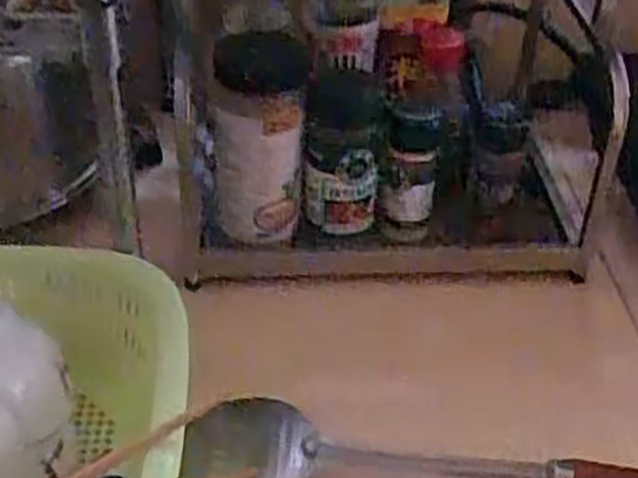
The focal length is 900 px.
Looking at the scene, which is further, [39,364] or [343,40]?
[343,40]

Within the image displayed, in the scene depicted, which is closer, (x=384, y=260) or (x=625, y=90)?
(x=625, y=90)

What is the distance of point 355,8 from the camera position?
0.69 m

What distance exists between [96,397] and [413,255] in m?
0.26

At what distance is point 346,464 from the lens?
20.22 inches

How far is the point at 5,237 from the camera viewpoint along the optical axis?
699 mm

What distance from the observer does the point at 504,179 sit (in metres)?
0.71

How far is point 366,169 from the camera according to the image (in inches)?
26.17

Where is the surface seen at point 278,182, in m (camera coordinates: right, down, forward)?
(-0.030, -0.042, 0.660)

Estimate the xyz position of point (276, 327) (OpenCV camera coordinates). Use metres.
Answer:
(-0.032, 0.066, 0.664)

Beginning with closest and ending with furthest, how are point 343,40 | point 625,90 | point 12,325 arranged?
1. point 12,325
2. point 625,90
3. point 343,40

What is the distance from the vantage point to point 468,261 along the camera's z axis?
684 millimetres

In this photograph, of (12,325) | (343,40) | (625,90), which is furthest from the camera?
(343,40)

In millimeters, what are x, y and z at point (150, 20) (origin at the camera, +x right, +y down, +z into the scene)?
(-115, -149, 613)

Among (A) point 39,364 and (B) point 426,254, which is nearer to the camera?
(A) point 39,364

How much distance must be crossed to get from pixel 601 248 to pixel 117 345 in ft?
1.19

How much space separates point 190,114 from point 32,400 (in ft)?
0.76

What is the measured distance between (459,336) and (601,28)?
1.044 feet

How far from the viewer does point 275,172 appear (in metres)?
0.66

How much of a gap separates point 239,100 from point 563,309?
0.28 m

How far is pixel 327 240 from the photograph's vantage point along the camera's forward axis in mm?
689

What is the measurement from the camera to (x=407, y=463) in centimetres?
51.6

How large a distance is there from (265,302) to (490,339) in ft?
0.55
